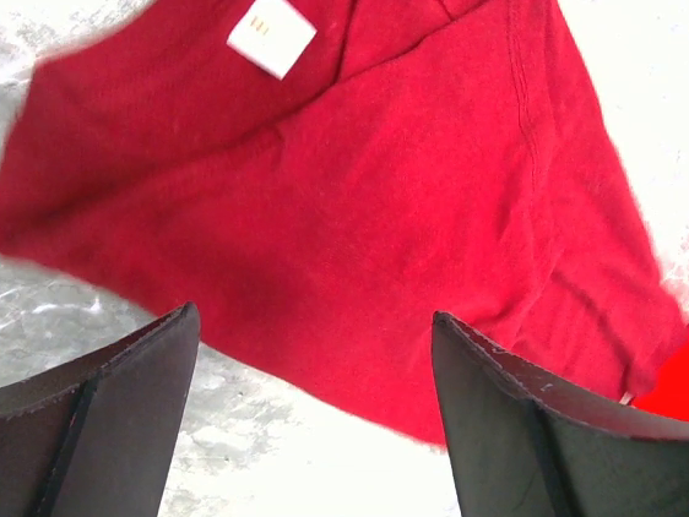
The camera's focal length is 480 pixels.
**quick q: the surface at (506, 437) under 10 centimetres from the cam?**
yes

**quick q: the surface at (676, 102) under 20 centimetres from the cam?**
no

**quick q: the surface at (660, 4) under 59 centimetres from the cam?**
yes

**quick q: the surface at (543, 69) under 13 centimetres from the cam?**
no

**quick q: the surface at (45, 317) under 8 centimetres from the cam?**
no

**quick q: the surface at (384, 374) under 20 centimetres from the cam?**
no

